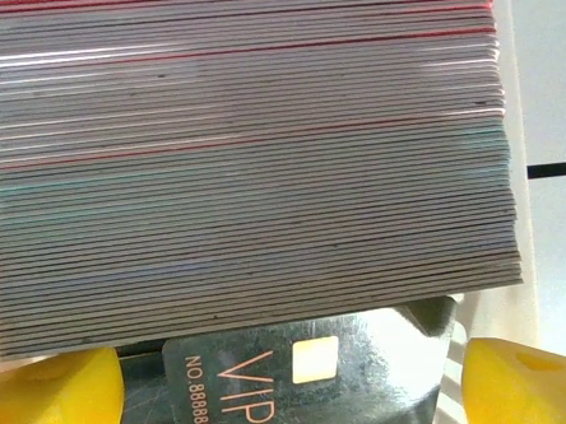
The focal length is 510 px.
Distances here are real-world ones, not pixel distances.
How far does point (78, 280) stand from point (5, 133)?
0.080 feet

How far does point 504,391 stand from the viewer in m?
0.078

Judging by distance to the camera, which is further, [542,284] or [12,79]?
[542,284]

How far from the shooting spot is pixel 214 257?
7.7cm

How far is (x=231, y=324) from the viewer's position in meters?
0.077

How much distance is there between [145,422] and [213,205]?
53 mm

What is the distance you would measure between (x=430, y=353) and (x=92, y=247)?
6.6 centimetres

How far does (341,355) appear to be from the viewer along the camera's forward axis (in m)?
0.094

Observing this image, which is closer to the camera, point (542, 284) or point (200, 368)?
point (200, 368)

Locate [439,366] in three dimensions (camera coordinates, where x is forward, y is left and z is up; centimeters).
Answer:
(10.2, -3.1, -3.1)

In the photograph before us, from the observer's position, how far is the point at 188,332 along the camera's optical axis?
7.6cm

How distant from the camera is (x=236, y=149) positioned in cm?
7.8

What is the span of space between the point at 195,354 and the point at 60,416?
23 mm

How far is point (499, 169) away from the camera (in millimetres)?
85

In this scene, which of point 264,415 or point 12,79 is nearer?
point 12,79

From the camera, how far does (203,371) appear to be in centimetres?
8.9

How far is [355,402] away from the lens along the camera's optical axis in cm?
10.2

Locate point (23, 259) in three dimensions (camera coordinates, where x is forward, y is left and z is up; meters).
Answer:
(0.073, 0.038, -0.007)

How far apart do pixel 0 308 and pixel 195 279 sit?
0.093 feet

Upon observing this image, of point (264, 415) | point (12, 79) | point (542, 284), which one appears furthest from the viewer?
point (542, 284)

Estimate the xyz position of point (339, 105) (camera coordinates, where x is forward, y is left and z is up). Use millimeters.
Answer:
(81, -9, 17)

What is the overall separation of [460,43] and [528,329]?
0.318 feet

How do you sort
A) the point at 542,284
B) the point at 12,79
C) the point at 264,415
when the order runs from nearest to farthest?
1. the point at 12,79
2. the point at 264,415
3. the point at 542,284
